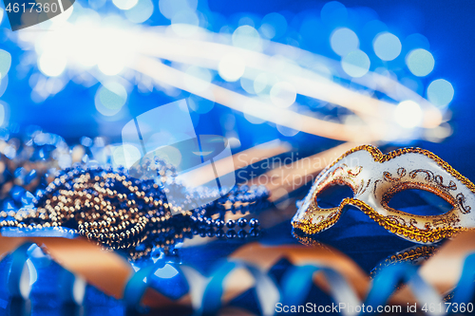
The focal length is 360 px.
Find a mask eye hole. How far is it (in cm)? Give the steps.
Location: (419, 203)
Edges: (390, 199), (451, 207)
Size in pixels = sqrt((451 - 390)^2 + (207 - 199)^2) = 62 px
Physical size: about 4.7 cm
Depth = focal length * physical size / size in pixels = 360 * 4.7 / 62 = 27.3 cm
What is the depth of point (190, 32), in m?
0.371
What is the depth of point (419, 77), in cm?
31.5
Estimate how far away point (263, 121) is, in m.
0.391
